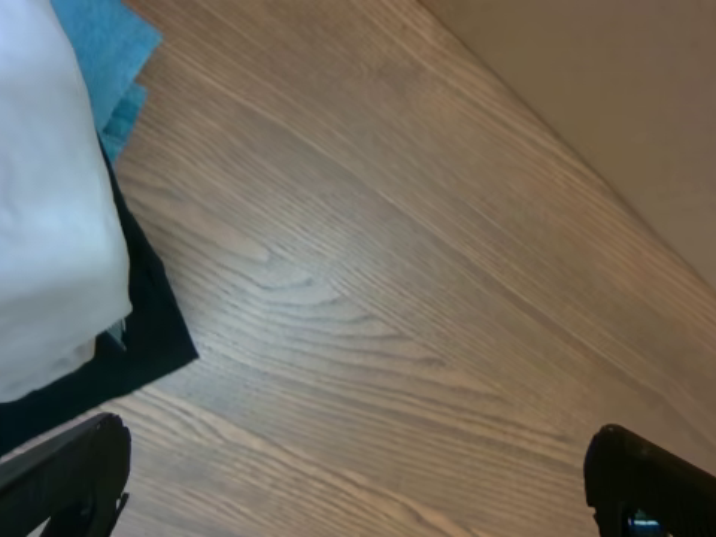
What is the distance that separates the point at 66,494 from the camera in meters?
0.077

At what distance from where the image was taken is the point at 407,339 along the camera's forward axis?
416 mm

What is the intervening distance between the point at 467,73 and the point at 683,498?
428mm

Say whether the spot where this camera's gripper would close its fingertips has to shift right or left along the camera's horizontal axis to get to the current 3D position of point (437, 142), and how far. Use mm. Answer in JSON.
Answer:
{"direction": "right", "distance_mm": 70}

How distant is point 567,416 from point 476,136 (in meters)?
0.300

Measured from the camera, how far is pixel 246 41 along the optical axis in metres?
0.356

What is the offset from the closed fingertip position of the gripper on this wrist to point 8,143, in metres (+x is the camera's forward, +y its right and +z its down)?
(0.095, -0.138, -0.083)

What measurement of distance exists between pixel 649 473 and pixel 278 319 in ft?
1.023

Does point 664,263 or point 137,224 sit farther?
point 664,263

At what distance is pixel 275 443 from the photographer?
36.8 cm

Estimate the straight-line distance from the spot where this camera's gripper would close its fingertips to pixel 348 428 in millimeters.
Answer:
314

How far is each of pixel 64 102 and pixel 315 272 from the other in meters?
0.210

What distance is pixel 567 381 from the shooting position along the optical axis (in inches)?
19.55

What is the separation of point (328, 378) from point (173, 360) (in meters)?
0.121

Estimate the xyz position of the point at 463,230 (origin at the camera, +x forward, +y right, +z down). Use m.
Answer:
(0.439, 0.095, -0.034)

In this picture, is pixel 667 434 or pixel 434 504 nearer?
pixel 434 504

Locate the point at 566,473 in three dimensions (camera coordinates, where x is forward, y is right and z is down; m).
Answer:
(0.497, 0.216, 0.213)

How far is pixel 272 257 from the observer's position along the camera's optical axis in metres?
0.366

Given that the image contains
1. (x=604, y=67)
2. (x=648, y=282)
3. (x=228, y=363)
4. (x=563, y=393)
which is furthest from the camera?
(x=648, y=282)

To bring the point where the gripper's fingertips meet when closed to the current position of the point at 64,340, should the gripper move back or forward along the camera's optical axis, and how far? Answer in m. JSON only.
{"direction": "forward", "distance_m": 0.124}

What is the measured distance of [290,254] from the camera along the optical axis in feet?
1.219

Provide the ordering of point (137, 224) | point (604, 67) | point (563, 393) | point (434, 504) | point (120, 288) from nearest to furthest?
point (120, 288), point (137, 224), point (604, 67), point (434, 504), point (563, 393)

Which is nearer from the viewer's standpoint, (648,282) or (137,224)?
(137,224)

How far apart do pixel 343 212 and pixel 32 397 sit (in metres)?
0.240

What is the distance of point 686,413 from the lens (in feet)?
1.908

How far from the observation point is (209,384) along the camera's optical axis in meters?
0.347

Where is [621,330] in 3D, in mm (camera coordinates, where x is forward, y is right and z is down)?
(529, 290, 68)
